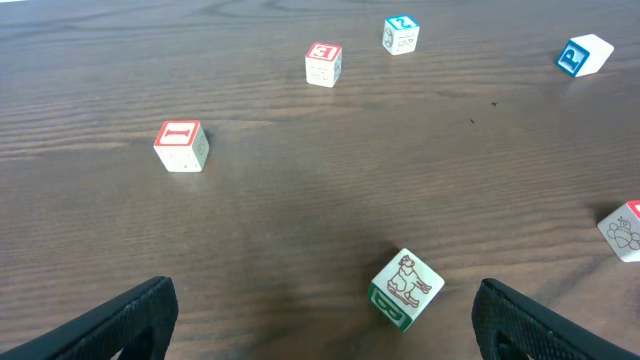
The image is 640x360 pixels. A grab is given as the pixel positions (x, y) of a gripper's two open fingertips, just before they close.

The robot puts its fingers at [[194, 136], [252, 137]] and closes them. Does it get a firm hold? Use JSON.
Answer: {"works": false, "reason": "finger_hits_object"}

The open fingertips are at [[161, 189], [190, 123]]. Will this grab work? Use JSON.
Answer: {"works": true}

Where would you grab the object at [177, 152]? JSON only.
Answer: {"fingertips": [[154, 184], [213, 125]]}

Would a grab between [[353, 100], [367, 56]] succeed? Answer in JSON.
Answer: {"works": false, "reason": "misses"}

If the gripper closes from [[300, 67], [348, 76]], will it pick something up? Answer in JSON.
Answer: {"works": true}

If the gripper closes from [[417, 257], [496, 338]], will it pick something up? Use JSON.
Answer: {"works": false, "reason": "slips"}

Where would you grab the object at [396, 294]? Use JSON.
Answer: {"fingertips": [[361, 263], [447, 328]]}

